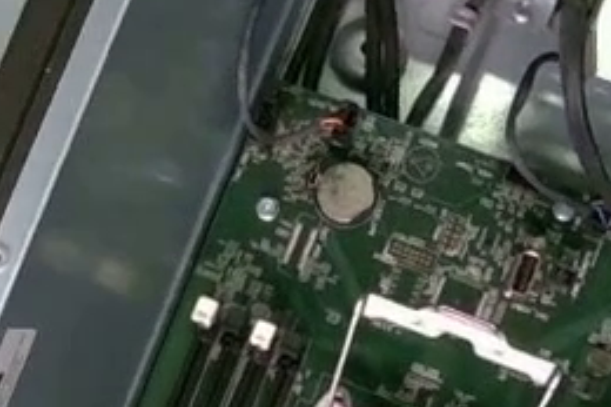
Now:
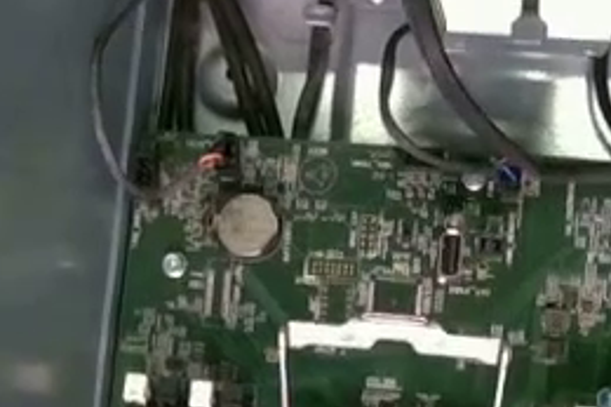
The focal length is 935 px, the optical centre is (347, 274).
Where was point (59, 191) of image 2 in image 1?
[195, 115]
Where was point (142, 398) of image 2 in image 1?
[207, 322]
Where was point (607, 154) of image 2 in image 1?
out of view
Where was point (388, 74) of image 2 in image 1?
[524, 94]
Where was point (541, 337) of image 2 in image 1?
[584, 372]
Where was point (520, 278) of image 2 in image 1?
[579, 313]
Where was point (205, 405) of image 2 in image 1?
[263, 345]
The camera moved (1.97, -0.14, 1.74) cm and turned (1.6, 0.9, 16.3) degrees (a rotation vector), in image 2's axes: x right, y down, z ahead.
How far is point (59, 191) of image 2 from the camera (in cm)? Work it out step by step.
Match in image 1: (195, 115)
Lens distortion: small
Corrected for the turn = (195, 115) rotated by (-1.6, -0.9, -16.3) degrees = (146, 192)
Shift in x = 146 - 59 = 87 px
Pixels from centre = 146 - 347 = -201 px
Depth = (focal length * move right - pixels from centre * move ahead) / shift = (935 * 1.97 - (-201) * 1.74) / 87 = (1841.95 - (-349.74)) / 87 = 2191.69 / 87 = 25.2 cm
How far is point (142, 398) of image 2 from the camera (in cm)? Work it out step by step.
Match in image 1: (207, 322)
Lens distortion: small
Corrected for the turn = (207, 322) rotated by (-1.6, -0.9, -16.3) degrees = (215, 388)
Shift in x = 215 - 142 = 73 px
Pixels from centre = 215 - 347 = -132 px
Depth = (focal length * move right - pixels from centre * move ahead) / shift = (935 * 1.97 - (-132) * 1.74) / 73 = (1841.95 - (-229.68)) / 73 = 2071.63 / 73 = 28.4 cm
